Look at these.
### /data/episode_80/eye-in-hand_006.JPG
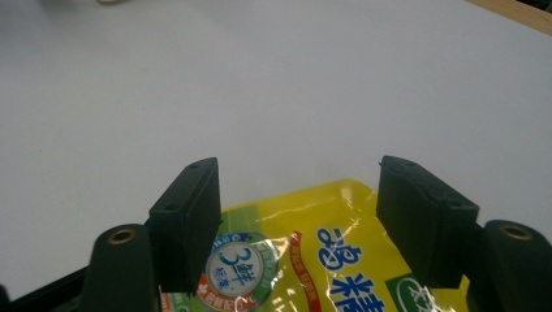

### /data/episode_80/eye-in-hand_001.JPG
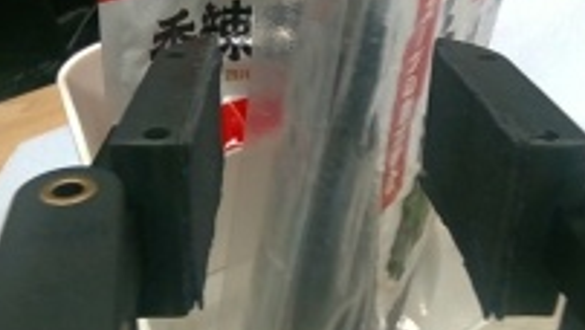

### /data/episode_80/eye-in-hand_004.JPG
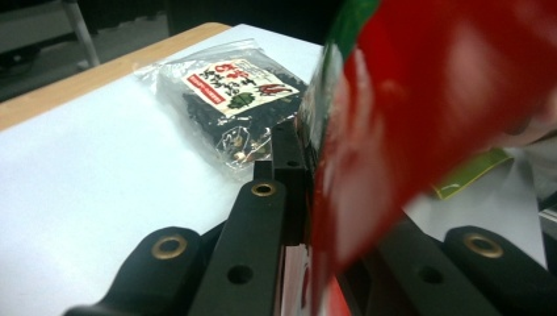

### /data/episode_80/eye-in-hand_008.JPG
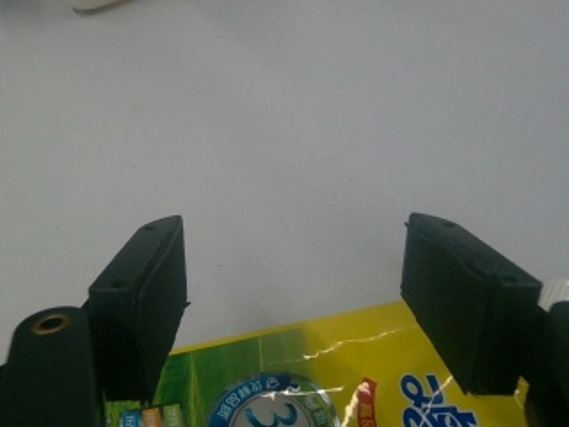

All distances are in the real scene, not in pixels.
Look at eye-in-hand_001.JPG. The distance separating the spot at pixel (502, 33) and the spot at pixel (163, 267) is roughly thirty-nine centimetres.
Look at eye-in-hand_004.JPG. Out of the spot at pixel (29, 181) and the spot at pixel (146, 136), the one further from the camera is the spot at pixel (146, 136).
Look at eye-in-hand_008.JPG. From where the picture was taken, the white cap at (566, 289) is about seventeen centimetres away.
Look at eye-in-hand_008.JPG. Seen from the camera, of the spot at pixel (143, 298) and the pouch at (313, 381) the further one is the pouch at (313, 381).
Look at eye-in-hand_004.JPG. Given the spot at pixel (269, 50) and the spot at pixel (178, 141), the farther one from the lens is the spot at pixel (269, 50).
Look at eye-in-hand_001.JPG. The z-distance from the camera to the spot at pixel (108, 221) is seven centimetres.
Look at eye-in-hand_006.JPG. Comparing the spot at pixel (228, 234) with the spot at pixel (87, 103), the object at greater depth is the spot at pixel (87, 103).
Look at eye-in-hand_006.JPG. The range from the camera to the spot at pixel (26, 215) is eighteen centimetres.
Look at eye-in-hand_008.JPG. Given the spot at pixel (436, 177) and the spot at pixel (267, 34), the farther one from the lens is the spot at pixel (267, 34).
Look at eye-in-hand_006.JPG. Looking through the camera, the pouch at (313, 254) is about fourteen centimetres away.
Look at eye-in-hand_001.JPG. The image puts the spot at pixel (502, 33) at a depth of forty-two centimetres.
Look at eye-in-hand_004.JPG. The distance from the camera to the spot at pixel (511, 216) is twenty-six centimetres.
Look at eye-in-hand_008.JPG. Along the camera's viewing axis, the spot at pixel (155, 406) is twelve centimetres out.
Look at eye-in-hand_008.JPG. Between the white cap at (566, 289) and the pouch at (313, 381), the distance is twelve centimetres.
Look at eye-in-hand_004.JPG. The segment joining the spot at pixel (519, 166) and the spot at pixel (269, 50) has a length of thirty-nine centimetres.
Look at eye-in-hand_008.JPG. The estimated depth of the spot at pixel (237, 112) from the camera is twenty-four centimetres.
